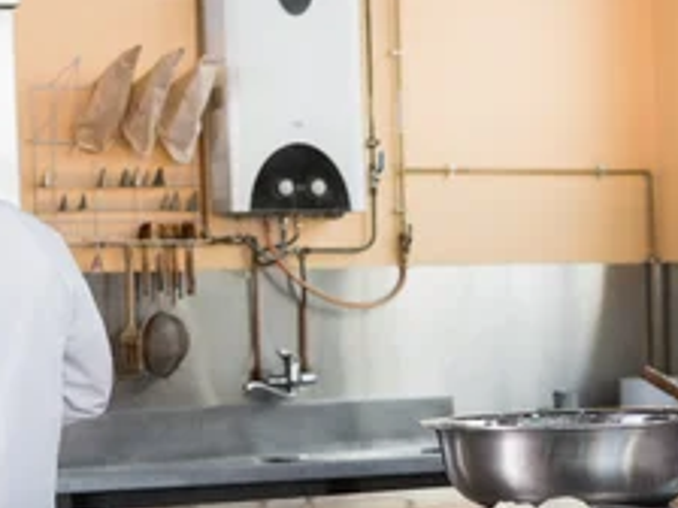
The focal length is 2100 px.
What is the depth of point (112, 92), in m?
5.734
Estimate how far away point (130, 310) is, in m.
5.914
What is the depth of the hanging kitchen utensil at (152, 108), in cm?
576.6
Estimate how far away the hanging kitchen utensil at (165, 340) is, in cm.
595.3
